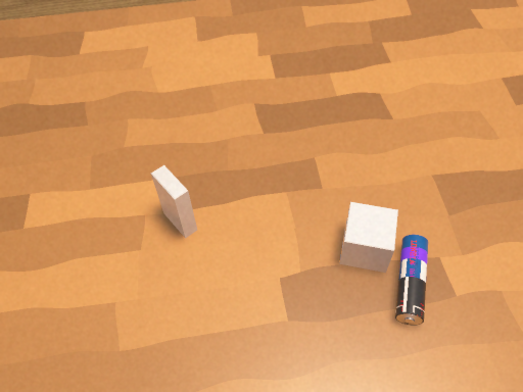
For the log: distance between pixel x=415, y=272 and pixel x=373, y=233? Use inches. 1.7 inches
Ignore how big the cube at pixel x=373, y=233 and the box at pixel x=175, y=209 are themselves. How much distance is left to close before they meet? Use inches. 4.9 inches
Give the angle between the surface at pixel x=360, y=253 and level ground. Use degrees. 90 deg
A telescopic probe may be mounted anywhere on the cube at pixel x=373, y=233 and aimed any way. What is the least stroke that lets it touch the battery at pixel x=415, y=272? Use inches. 0.4 inches
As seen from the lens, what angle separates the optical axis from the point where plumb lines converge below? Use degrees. 35 deg
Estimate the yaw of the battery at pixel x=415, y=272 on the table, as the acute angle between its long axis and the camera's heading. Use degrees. 15 deg
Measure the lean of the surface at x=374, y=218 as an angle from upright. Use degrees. 90 deg
